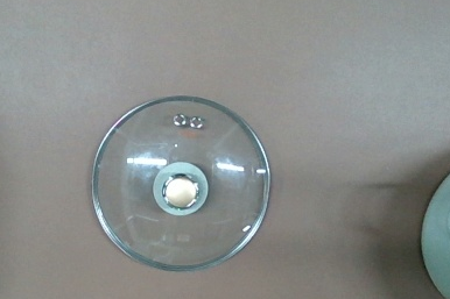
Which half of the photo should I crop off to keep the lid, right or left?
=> right
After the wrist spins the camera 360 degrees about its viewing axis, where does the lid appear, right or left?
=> left
